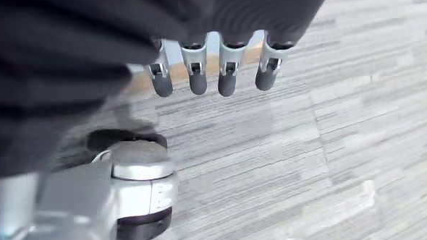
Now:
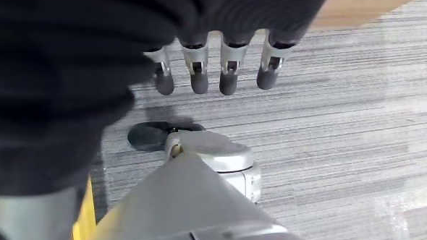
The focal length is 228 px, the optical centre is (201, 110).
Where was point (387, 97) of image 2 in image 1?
[274, 131]
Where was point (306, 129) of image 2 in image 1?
[198, 176]
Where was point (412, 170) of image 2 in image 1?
[306, 197]
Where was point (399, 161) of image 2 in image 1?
[292, 191]
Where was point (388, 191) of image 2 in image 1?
[286, 221]
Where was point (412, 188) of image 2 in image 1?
[309, 214]
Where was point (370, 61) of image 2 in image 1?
[253, 99]
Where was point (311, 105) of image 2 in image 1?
[200, 153]
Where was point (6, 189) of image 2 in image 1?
on the gripper
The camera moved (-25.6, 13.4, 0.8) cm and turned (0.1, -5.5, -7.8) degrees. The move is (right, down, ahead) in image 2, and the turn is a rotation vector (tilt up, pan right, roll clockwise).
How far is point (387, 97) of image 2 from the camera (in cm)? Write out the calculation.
Match in image 1: (274, 131)
Lens distortion: small
With the camera's turn undone = (274, 131) rotated by (-0.1, 5.5, 7.8) degrees = (295, 144)
Parallax in x = 295 − 387 = -92 px
Pixels from centre = 295 − 201 = 94 px
Depth = (focal length × move right − pixels from centre × move ahead) ÷ parallax = (228 × (-25.6) − 94 × 0.8) ÷ (-92) = (-5836.8 − 75.2) ÷ (-92) = -5912 ÷ (-92) = 64.3 cm
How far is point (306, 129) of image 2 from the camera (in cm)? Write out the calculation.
Match in image 1: (198, 176)
Lens distortion: small
With the camera's turn undone = (198, 176) rotated by (-0.1, 5.5, 7.8) degrees = (211, 177)
Parallax in x = 211 − 306 = -95 px
Pixels from centre = 211 − 201 = 10 px
Depth = (focal length × move right − pixels from centre × move ahead) ÷ parallax = (228 × (-25.6) − 10 × 0.8) ÷ (-95) = (-5836.8 − 8) ÷ (-95) = -5844.8 ÷ (-95) = 61.5 cm
